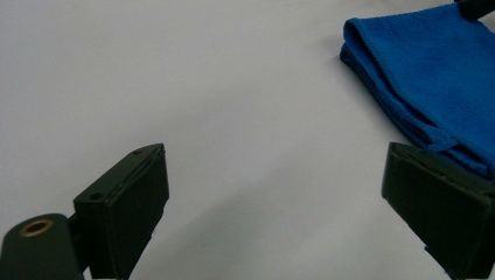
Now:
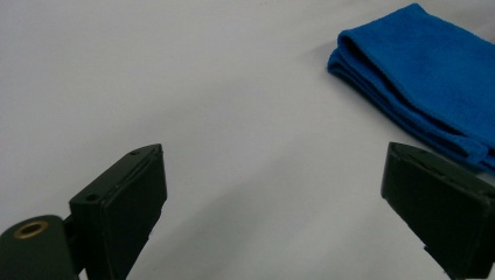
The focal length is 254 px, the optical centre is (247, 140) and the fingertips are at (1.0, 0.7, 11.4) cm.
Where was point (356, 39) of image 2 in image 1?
[362, 28]
